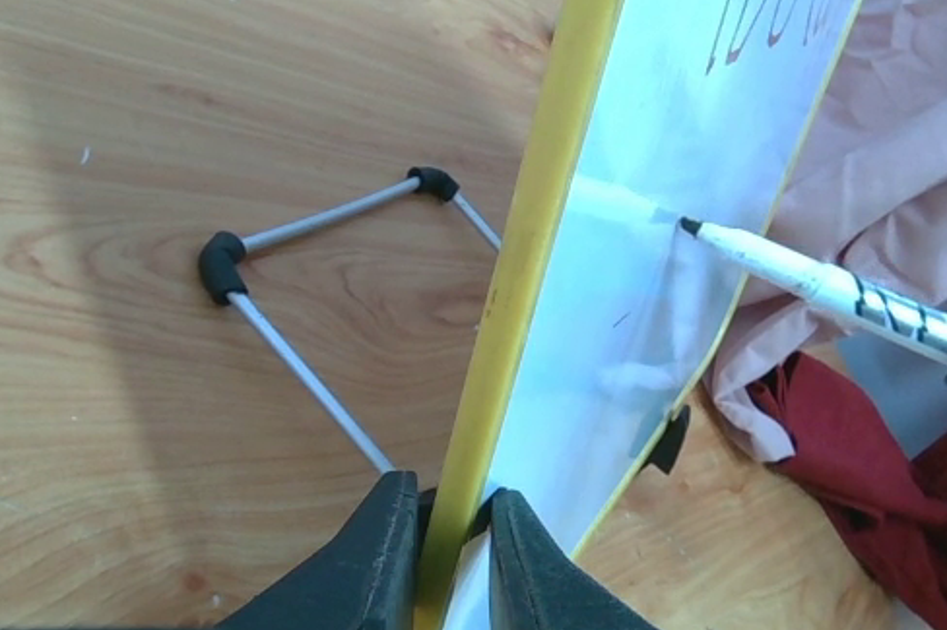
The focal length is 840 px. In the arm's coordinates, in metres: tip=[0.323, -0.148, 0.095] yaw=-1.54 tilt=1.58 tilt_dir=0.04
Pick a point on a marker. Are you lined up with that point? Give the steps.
Marker: at (856, 301)
Where the gripper would land if it went straight down: (453, 500)
Offset right in the image ≈ 0.067 m
Offset up in the image ≈ 0.053 m
Image right, in the arm's axes = (cos(yaw), sin(yaw)) = (cos(-1.54), sin(-1.54)) = (0.031, -1.000)
Image up, in the arm's axes = (-sin(yaw), cos(yaw)) = (1.000, 0.031)
Move = offset right * image right + offset up * image up = 0.067 * (0.031, -1.000) + 0.053 * (1.000, 0.031) = (0.055, -0.065) m
Target = tip + move = (0.323, -0.148) + (0.055, -0.065) = (0.378, -0.213) m
Distance to move = sqrt(0.055^2 + (-0.065)^2) = 0.085 m
Lined up (within 0.02 m)? 0.085 >= 0.02, so no
